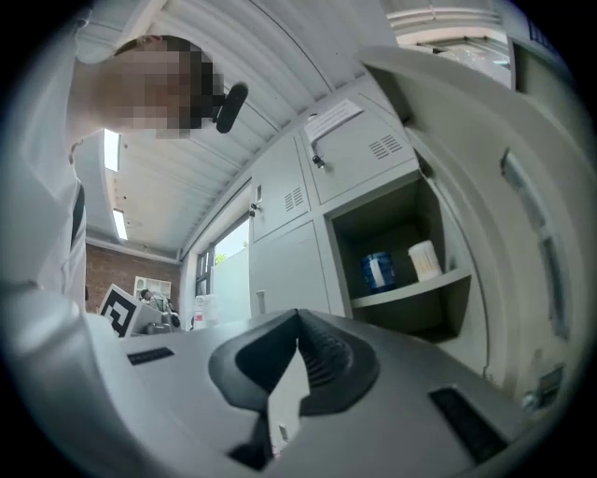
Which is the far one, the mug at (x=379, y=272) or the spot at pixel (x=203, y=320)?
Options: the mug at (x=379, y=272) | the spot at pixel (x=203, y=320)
the spot at pixel (x=203, y=320)
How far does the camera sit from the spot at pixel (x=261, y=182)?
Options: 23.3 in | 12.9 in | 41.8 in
23.3 in
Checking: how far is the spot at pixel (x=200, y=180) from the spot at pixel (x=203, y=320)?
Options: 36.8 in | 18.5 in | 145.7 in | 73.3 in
73.3 in
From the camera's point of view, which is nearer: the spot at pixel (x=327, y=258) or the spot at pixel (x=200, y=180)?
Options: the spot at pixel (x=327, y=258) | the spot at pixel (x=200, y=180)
the spot at pixel (x=327, y=258)
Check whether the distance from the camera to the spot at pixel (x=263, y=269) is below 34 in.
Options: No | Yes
Yes
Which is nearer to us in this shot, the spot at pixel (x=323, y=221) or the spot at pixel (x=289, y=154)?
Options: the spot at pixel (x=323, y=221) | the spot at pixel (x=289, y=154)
the spot at pixel (x=323, y=221)
